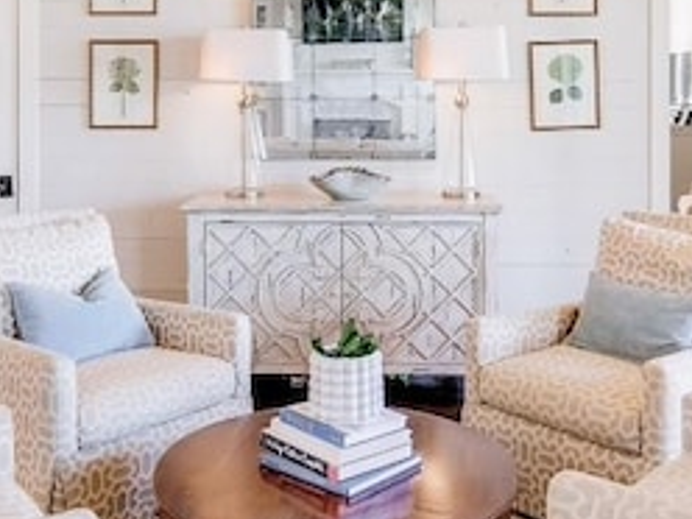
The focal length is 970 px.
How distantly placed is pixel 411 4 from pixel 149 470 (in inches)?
98.9

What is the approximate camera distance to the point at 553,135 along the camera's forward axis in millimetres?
4584

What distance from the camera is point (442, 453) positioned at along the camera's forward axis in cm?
243

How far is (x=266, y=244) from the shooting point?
4.02 meters

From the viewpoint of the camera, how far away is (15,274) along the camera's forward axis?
3.02 m

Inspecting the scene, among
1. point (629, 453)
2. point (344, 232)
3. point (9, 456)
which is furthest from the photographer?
point (344, 232)

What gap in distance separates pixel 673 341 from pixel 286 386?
6.20ft

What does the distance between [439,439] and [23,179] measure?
272 cm

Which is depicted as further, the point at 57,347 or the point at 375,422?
the point at 57,347

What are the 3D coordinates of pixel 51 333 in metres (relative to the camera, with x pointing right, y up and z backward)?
(-0.90, -0.22, -2.93)

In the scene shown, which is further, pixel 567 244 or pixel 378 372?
pixel 567 244

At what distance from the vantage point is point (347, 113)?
447cm

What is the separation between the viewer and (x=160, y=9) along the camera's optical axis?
14.4 feet

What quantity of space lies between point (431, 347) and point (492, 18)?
61.5 inches

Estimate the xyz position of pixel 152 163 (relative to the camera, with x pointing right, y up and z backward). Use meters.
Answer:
(-0.92, 0.46, -4.51)

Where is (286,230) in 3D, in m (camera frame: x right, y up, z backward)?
(-0.25, 0.13, -4.02)

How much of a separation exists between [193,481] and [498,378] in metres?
1.15

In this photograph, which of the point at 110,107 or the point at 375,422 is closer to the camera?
the point at 375,422

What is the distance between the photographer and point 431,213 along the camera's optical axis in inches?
157

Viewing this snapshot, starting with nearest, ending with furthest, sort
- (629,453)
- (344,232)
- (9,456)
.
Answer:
1. (9,456)
2. (629,453)
3. (344,232)

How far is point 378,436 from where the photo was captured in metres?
2.23

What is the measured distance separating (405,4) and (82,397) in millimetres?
2510

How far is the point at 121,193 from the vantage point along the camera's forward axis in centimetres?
452
